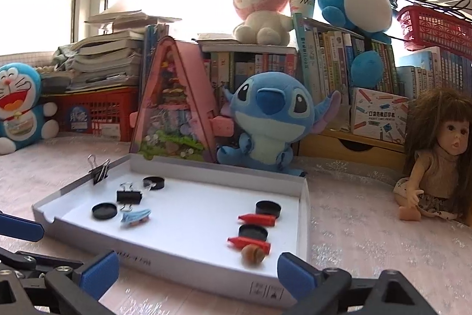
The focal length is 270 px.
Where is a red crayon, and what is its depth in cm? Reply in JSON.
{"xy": [239, 242], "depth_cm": 28.0}
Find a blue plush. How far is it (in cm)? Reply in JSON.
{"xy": [273, 107], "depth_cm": 40.9}
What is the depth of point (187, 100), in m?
0.489
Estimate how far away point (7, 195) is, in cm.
37.4
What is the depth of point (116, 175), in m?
0.439
